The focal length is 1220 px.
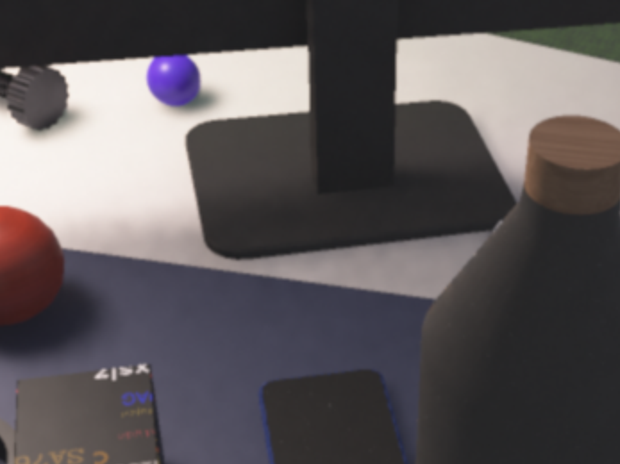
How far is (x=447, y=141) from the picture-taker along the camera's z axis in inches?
36.30

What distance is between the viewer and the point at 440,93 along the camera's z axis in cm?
100.1

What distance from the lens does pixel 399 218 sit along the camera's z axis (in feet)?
2.763

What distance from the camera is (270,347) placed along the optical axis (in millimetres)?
752

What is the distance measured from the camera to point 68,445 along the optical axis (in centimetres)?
59.1

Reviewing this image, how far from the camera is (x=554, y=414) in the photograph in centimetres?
36.4

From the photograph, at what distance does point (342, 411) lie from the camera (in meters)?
0.693

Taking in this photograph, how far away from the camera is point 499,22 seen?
0.842 m

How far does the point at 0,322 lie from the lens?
75.3 centimetres
